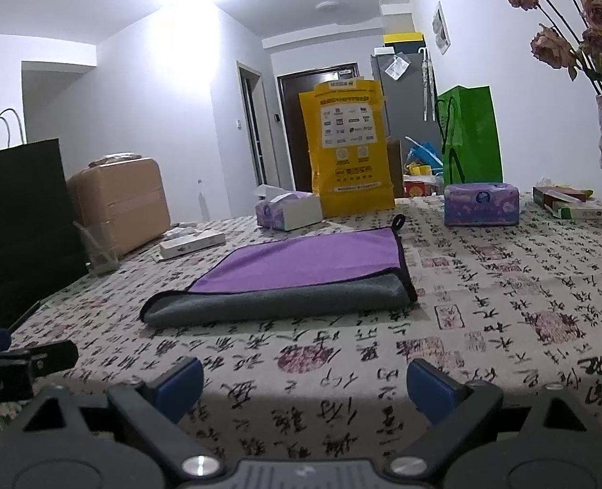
- In the actual world, the spot at <540, 288> is how far from the spot at <310, 65>?
Options: 518 centimeters | 351 centimeters | 765 centimeters | 238 centimeters
- 518 centimeters
- Tell me the distance from the viewpoint to the spot at <107, 98>.
Options: 179 centimeters | 316 centimeters
- 316 centimeters
- What's the straight distance from the spot at <569, 222> over to the spot at <158, 105>?
Options: 347 centimeters | 648 centimeters
- 347 centimeters
- How far into the scene is the spot at <73, 322>, counting from the camera?
Options: 28 centimeters | 65 centimeters | 43 centimeters
- 43 centimeters
- camera to the spot at <540, 288> distance pls
Options: 30 centimeters | 6 centimeters | 10 centimeters | 17 centimeters
- 30 centimeters
- The spot at <569, 222> or the spot at <158, 105>, farther from camera?
Options: the spot at <158, 105> | the spot at <569, 222>
- the spot at <158, 105>
- Estimate the camera's range to the spot at <152, 445>.
Options: 3 centimeters | 6 centimeters
- 6 centimeters
- Work out how far the spot at <310, 65> is from the camera's viewpoint.
Options: 473 centimeters | 1791 centimeters | 921 centimeters
- 473 centimeters
